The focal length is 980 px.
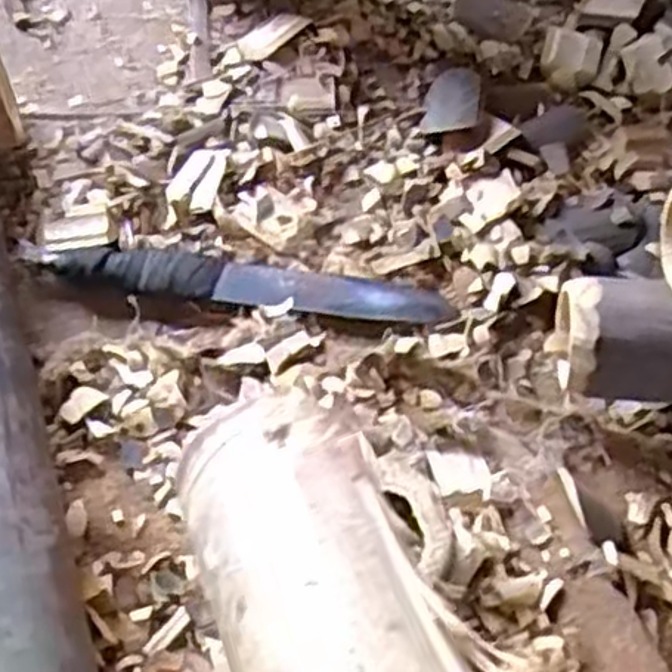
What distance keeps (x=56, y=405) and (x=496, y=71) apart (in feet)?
1.311

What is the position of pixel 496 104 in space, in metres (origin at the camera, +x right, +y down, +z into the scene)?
(0.117, -0.168, 0.697)

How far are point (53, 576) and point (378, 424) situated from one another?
7.74 inches

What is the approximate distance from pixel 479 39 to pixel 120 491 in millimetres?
430

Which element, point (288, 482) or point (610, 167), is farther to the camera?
point (610, 167)

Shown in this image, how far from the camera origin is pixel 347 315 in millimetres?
632

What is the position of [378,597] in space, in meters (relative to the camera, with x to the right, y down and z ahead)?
(0.012, 0.073, 0.286)

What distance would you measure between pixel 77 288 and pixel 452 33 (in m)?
0.350

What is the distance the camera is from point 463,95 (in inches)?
27.26

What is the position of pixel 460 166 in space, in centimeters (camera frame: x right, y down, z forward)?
(8.6, -11.8, 67.3)

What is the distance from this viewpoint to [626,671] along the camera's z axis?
507 millimetres

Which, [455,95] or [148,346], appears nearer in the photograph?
[148,346]

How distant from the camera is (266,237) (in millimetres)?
656

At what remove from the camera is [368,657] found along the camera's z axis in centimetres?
26.9

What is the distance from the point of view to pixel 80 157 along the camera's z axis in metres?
0.687

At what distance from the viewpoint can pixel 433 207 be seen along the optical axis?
0.665 metres

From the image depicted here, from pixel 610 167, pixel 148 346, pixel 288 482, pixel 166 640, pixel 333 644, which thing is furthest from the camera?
pixel 610 167

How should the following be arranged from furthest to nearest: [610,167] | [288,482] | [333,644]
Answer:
[610,167], [288,482], [333,644]

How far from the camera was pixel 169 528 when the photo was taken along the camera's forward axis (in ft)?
1.861

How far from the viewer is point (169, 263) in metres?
0.635

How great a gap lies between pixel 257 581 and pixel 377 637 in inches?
1.68

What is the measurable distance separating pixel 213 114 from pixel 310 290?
0.161 m

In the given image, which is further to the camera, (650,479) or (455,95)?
(455,95)
